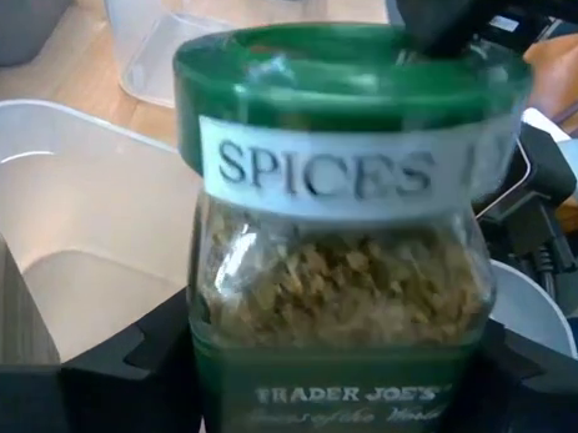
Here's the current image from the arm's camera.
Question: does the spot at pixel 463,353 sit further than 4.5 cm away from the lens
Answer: Yes

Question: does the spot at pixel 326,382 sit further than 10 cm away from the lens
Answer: No

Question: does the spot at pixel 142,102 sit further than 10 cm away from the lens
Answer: Yes

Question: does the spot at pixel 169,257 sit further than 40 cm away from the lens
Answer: No

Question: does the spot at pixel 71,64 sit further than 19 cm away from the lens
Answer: Yes

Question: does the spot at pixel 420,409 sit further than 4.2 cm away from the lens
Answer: Yes

